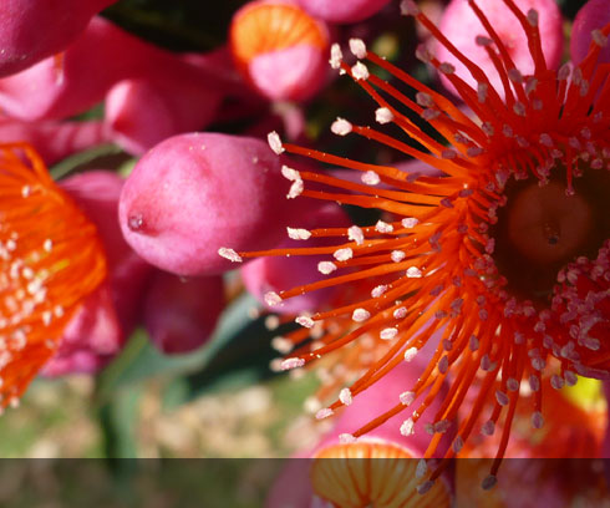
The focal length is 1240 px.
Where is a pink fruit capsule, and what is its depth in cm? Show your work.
Position in the image: (203, 202)
Endpoints: (121, 225), (283, 178)
Size in pixels = √((283 - 121)² + (225 - 178)²) = 169 px
Actual size ≈ 1.8 cm
Depth = focal length × actual size / size in pixels = 1240 × 1.8 / 169 = 13.2 cm
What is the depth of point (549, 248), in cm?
15.2
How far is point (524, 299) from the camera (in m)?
0.146
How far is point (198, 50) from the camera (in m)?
0.166
